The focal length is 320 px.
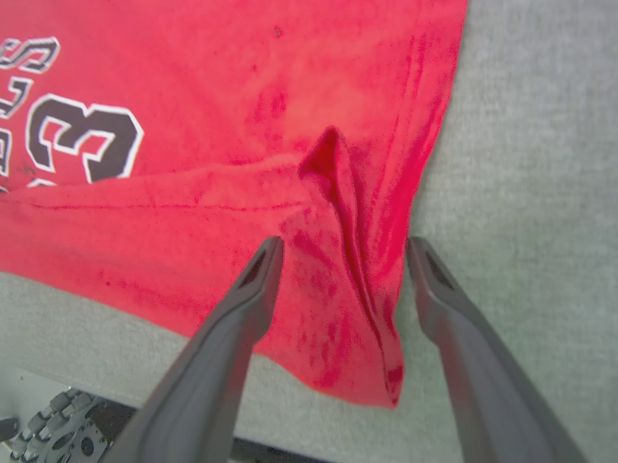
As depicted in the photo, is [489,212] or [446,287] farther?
[489,212]

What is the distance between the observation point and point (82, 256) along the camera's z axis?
173 millimetres

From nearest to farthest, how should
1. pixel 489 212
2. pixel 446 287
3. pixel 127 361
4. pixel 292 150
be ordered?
pixel 446 287 → pixel 489 212 → pixel 292 150 → pixel 127 361

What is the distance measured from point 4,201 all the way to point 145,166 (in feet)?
0.353

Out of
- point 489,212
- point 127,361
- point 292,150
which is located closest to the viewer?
point 489,212

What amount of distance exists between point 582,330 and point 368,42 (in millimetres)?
126

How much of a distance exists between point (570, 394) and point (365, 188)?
97 mm

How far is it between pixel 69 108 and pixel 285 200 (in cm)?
14.0

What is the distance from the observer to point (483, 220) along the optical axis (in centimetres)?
10.4

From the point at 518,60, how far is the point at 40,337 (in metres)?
0.278

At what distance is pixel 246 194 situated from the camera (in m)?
0.136

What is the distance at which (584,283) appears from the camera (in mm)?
91

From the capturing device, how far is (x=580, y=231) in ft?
0.302

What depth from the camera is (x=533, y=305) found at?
0.097 metres

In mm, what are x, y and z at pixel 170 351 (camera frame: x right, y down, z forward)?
(-67, 58, 159)

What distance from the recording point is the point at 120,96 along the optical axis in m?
0.165

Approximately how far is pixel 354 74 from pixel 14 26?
0.814 ft

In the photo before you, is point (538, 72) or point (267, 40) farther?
point (267, 40)

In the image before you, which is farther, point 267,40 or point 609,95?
point 267,40

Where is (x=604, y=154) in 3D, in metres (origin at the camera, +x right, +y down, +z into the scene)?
(0.096, -0.025, 0.090)

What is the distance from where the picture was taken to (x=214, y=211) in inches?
5.66

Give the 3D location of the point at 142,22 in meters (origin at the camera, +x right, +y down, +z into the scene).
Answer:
(-0.084, -0.106, 0.162)

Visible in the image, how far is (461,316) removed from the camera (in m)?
0.071
